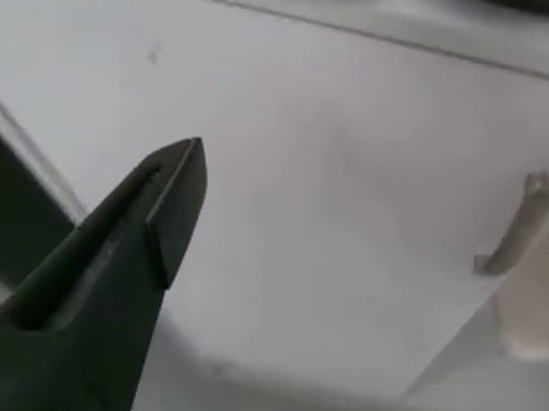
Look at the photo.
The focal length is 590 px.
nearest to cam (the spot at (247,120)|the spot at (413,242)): the spot at (247,120)
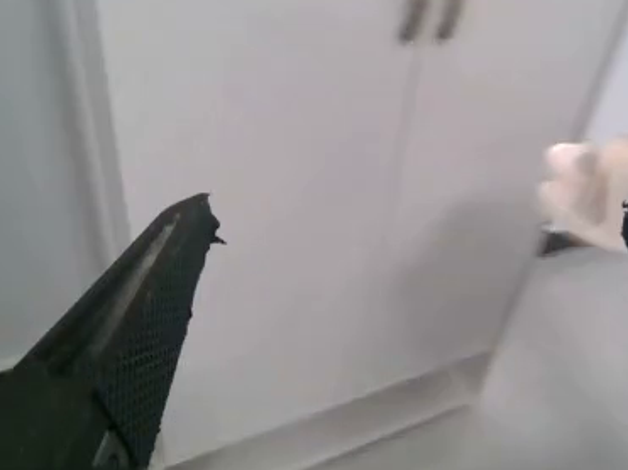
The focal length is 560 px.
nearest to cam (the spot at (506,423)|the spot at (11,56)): the spot at (11,56)
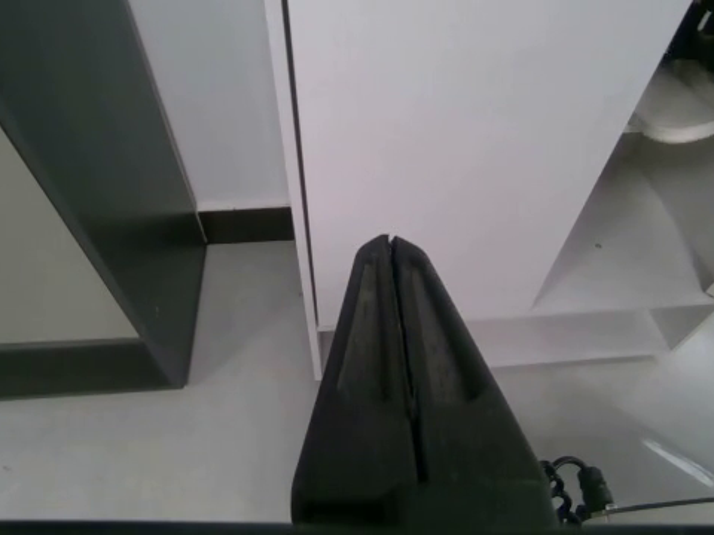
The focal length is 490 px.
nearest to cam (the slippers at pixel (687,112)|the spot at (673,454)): the slippers at pixel (687,112)
